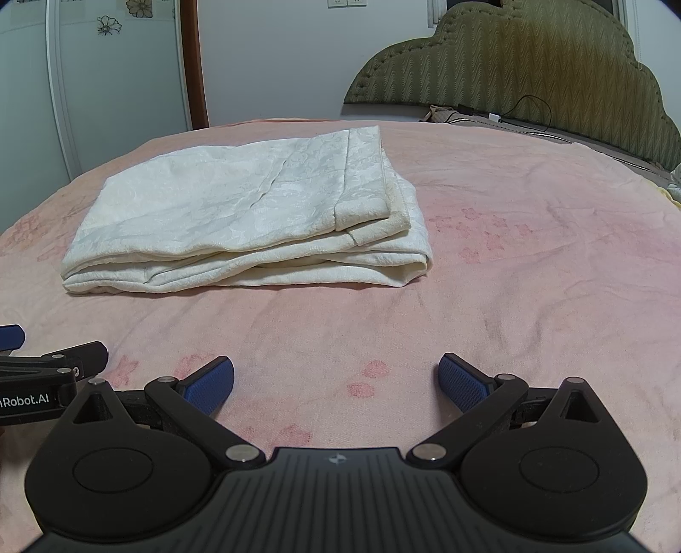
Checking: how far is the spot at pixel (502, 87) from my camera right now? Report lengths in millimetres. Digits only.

1256

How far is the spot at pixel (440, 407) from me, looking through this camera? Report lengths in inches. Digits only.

3.8

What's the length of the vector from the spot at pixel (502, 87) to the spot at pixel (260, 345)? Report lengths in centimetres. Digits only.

173.6

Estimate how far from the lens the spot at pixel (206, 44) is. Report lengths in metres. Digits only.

1.246

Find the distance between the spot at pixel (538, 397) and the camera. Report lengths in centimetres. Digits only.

7.3

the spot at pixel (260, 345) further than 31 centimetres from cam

no

